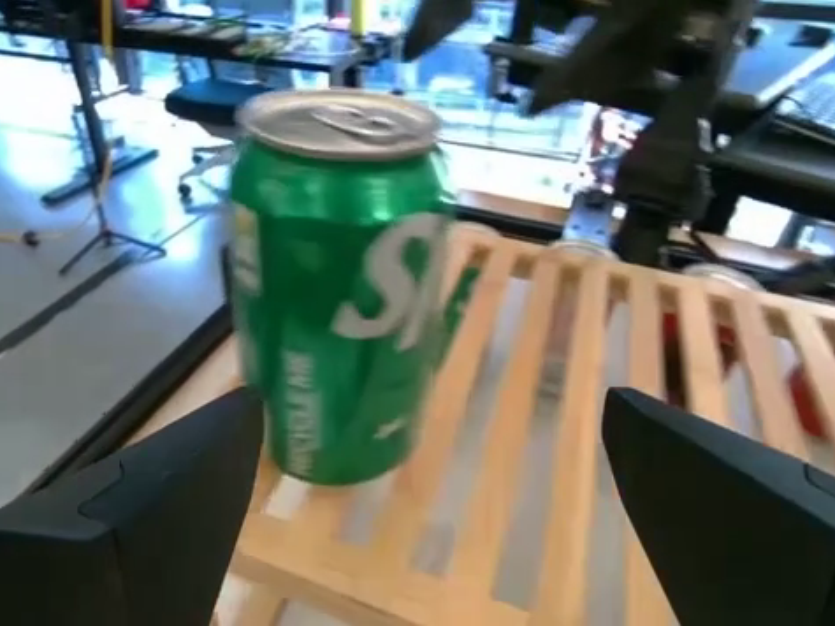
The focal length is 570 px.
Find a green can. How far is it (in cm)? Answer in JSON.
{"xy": [341, 189], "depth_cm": 14.1}
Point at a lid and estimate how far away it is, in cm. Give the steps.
Pixel: (317, 123)
Opposite edges: (239, 124), (438, 124)
Apparent size = 438 − 239 = 199 px
Physical size ≈ 5.5 cm
Depth = focal length × physical size ÷ apparent size = 570 × 5.5 ÷ 199 = 15.8 cm
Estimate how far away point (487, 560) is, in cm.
18.7
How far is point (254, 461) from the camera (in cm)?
10.2
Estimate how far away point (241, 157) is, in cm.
15.5
